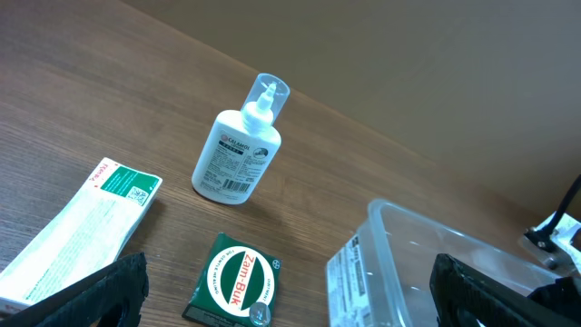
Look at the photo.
1. Suppose the image is mirrored top-to-bottom; is the green packet @ column 239, row 277 then positioned higher in it than the small white bottle @ column 242, row 143?
yes
2. If you slide a sheet of paper down over the printed photo from its top edge, which of the green packet @ column 239, row 277 or the small white bottle @ column 242, row 143 gets hidden first?
the small white bottle
